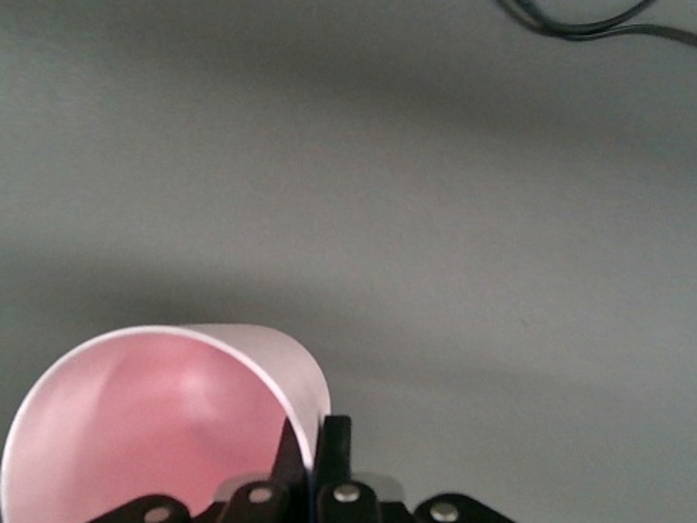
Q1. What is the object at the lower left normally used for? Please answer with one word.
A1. Drinking

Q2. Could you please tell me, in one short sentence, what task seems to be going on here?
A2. The gripper seems to be grasping a pink cup by its side.

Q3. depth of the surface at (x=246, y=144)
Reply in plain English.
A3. The camera's distance to the surface at (x=246, y=144) comes out to 0.333 m.

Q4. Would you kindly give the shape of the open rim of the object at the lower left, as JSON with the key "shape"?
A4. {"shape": "round"}

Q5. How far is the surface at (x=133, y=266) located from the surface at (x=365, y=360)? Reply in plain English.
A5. The surface at (x=133, y=266) and the surface at (x=365, y=360) sit about 0.145 m from each other.

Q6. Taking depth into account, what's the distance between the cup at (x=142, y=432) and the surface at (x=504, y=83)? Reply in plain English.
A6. Going straight from the cup at (x=142, y=432) to the surface at (x=504, y=83) covers 0.264 m.

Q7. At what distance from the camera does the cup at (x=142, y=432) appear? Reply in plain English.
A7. The cup at (x=142, y=432) sits 0.180 m from the camera.

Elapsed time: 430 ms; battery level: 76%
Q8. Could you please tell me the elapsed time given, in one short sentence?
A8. The elapsed time is 430 ms.

